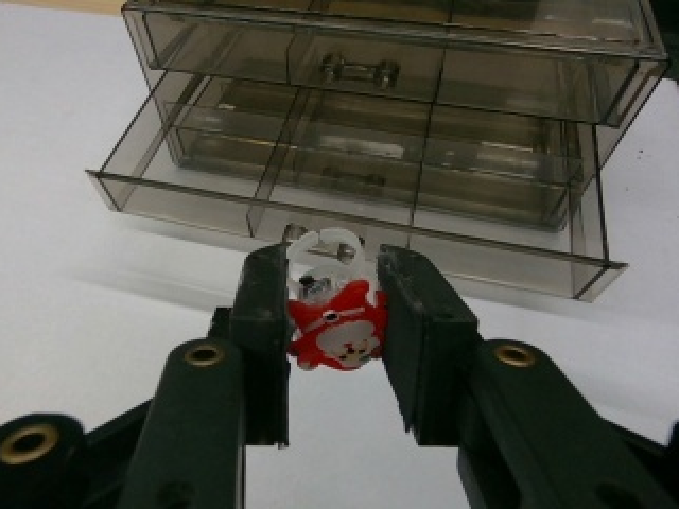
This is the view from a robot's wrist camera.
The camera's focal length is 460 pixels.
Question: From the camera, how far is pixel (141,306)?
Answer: The distance from the camera to pixel (141,306) is 0.229m.

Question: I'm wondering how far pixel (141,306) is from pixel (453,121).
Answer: The estimated distance from pixel (141,306) to pixel (453,121) is 0.183m.

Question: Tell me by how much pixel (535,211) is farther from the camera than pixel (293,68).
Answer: The extra depth of pixel (535,211) over pixel (293,68) is 0.039m.

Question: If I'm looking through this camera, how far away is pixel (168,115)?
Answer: The depth of pixel (168,115) is 0.251m.

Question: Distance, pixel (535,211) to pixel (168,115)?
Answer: A straight line from pixel (535,211) to pixel (168,115) would be 0.208m long.

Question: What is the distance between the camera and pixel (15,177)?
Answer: By my estimate, pixel (15,177) is 0.283m from the camera.

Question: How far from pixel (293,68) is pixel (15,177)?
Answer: The estimated distance from pixel (293,68) to pixel (15,177) is 0.205m.

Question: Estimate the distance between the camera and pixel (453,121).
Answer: Relative to the camera, pixel (453,121) sits at a depth of 0.235m.

